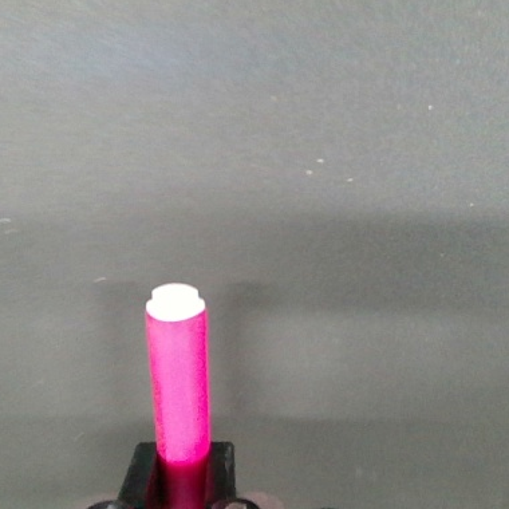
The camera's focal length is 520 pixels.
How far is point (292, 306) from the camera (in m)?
0.176
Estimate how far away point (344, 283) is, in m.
0.173
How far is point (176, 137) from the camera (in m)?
0.158
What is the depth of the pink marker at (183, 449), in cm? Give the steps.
True size ≈ 1.4 cm
Endpoints: (159, 450), (210, 449)
Size in pixels = √((210 − 159)² + (450 − 449)²) = 51 px
Depth = focal length × true size / size in pixels = 520 × 1.4 / 51 = 14.3 cm
